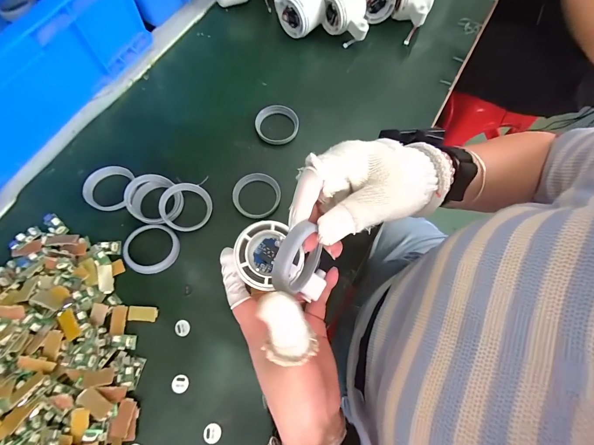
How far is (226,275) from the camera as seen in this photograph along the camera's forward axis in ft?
0.864

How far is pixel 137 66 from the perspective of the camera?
436 millimetres

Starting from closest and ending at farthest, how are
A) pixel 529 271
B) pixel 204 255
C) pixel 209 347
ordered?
pixel 529 271 → pixel 209 347 → pixel 204 255

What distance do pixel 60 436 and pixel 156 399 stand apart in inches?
3.23

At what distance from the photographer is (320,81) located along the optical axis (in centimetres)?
49.2

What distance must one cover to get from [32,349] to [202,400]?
0.178 meters

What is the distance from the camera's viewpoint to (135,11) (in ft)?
1.347

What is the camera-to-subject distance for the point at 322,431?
0.710ft

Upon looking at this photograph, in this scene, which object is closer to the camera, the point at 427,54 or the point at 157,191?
the point at 157,191

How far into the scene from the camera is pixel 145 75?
1.442 ft

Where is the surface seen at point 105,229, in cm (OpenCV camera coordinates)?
(-23.1, 0.9, 35.2)

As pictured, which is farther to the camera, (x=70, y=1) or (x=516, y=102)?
(x=516, y=102)

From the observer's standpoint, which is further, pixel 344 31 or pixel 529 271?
pixel 344 31

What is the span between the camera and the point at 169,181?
36.9cm

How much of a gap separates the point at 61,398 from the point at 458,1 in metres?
0.797

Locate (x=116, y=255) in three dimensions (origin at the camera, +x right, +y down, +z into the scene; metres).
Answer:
(-0.211, 0.039, 0.344)

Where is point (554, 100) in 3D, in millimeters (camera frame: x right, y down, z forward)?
(676, -322, 768)

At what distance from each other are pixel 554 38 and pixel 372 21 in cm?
46.5

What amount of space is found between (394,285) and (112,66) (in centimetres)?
49.0

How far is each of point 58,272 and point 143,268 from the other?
0.094m

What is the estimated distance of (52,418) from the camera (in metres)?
0.280

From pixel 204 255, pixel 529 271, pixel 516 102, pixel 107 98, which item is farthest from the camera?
pixel 516 102

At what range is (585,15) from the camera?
0.574 metres
